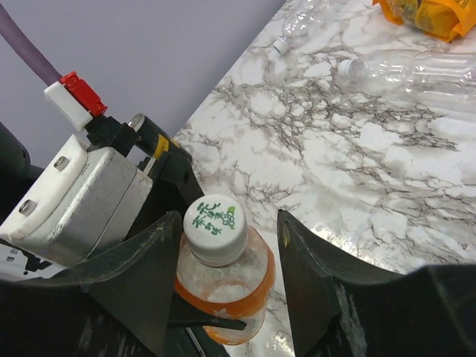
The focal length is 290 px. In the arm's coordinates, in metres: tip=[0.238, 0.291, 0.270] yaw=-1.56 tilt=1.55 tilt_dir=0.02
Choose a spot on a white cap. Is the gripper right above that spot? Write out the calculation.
White cap: pixel (216, 226)
Spot straight below the gripper: (228, 218)
Gap right in the image ~ 0.003 m
Gap up in the image ~ -0.012 m
Image right, in the arm's axes = (cos(yaw), sin(yaw)) = (cos(-1.56), sin(-1.56)) = (0.011, -1.000)
Image up, in the arm's axes = (-sin(yaw), cos(yaw)) = (1.000, 0.011)
Move = gap right * image right + gap up * image up = 0.003 * (0.011, -1.000) + (-0.012) * (1.000, 0.011) = (-0.012, -0.003) m
New position = tip + move = (0.238, 0.291) + (-0.012, -0.003) = (0.226, 0.288) m
Length of the move = sqrt((-0.012)**2 + (-0.003)**2) = 0.012 m
Lined up (within 0.02 m)? 0.012 < 0.02, so yes
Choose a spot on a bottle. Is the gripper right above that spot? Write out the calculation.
Bottle: pixel (436, 78)
Spot straight below the gripper: (228, 218)
Gap right in the image ~ 0.187 m
Gap up in the image ~ 0.277 m
Image right, in the arm's axes = (cos(yaw), sin(yaw)) = (cos(-1.56), sin(-1.56)) = (0.011, -1.000)
Image up, in the arm's axes = (-sin(yaw), cos(yaw)) = (1.000, 0.011)
Move = gap right * image right + gap up * image up = 0.187 * (0.011, -1.000) + 0.277 * (1.000, 0.011) = (0.279, -0.184) m
New position = tip + move = (0.238, 0.291) + (0.279, -0.184) = (0.517, 0.107) m
Length of the move = sqrt(0.279**2 + (-0.184)**2) = 0.334 m
Lined up (within 0.02 m)? 0.334 >= 0.02, so no
